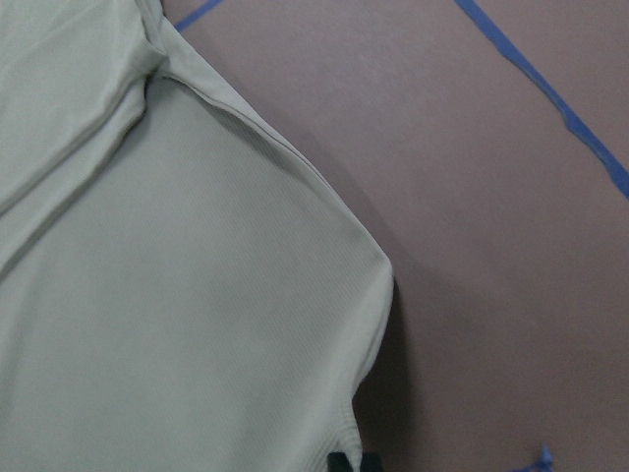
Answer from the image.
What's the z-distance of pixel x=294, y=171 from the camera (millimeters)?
321
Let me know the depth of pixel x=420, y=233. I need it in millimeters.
286
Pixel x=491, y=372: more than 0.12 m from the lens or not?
yes
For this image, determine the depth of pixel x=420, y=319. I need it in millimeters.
273
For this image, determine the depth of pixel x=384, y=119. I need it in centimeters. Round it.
31
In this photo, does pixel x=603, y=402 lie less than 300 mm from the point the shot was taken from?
yes
